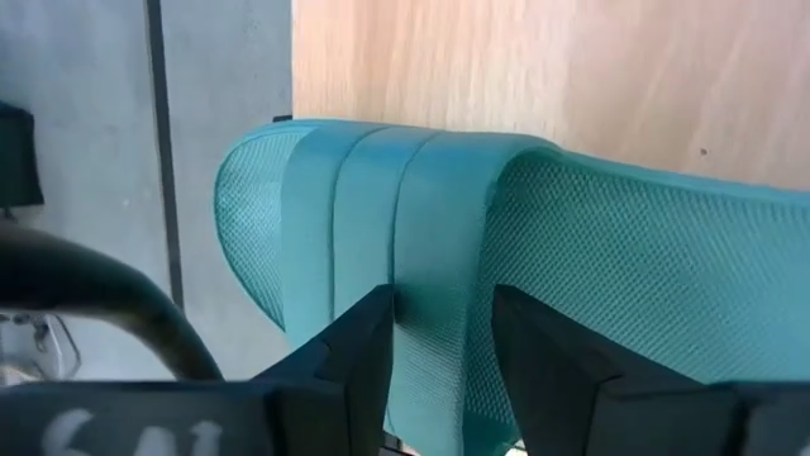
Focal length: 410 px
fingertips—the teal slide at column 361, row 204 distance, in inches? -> 1.4 inches
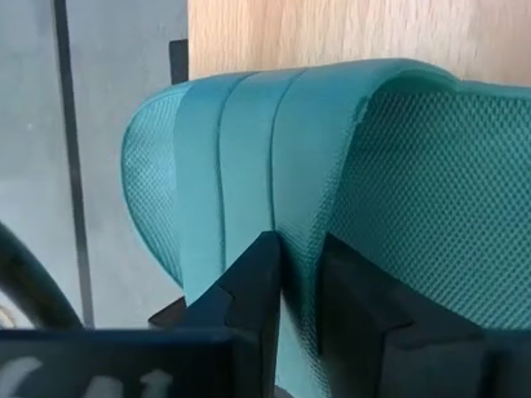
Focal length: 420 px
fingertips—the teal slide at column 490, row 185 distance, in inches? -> 2.2 inches
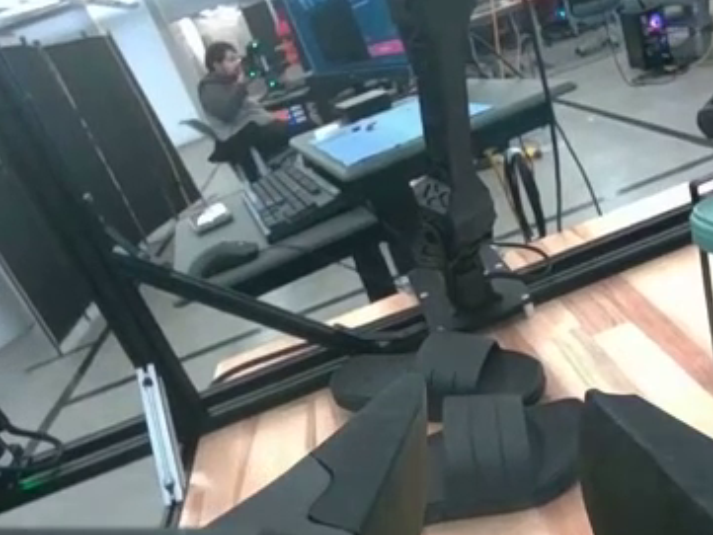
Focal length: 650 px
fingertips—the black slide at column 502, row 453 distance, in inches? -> 16.0 inches
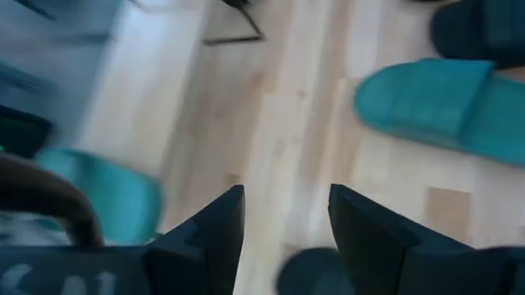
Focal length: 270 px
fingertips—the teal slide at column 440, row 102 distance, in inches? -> 10.4 inches
